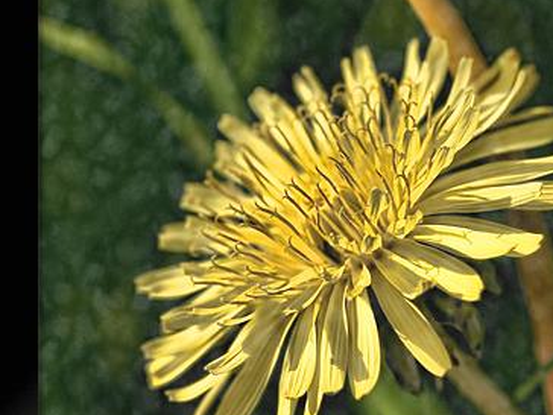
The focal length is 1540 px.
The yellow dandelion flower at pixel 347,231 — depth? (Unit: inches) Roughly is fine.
about 5 inches
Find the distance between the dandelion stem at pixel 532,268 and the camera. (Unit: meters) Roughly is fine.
about 0.13 meters
